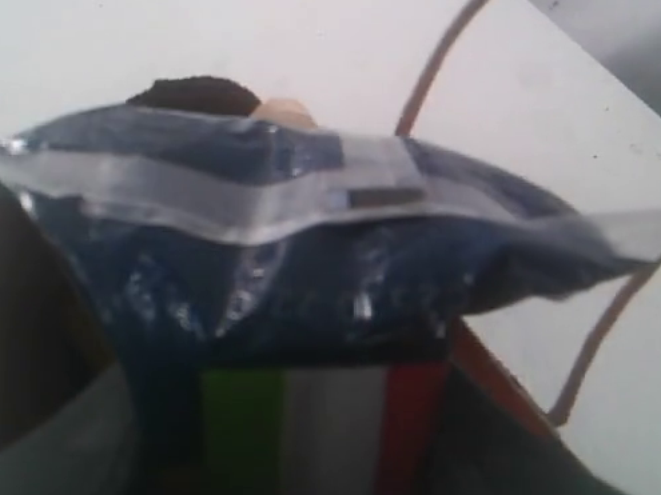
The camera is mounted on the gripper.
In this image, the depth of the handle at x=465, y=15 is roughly 52.2 cm.
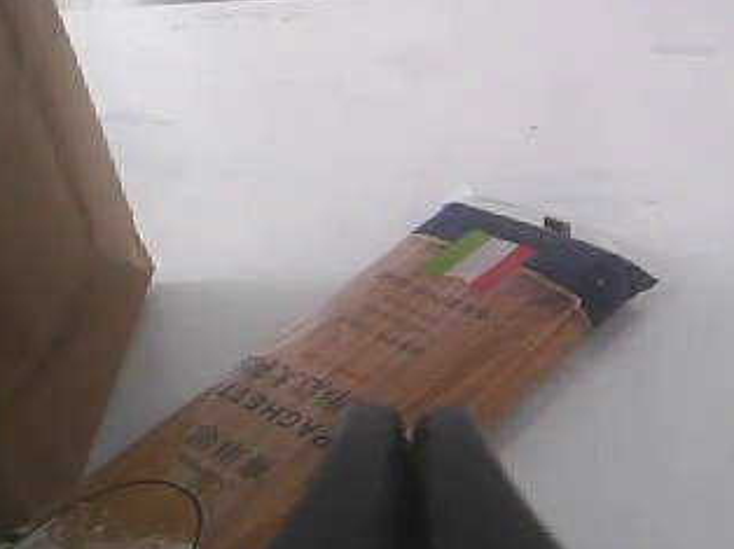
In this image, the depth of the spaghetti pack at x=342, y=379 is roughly 39.2 cm.
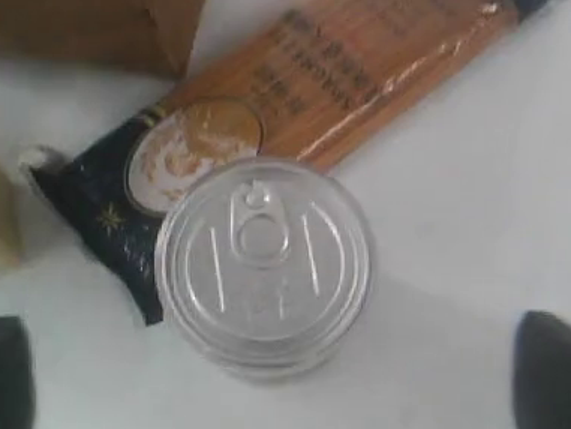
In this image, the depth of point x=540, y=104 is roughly 40.4 cm.
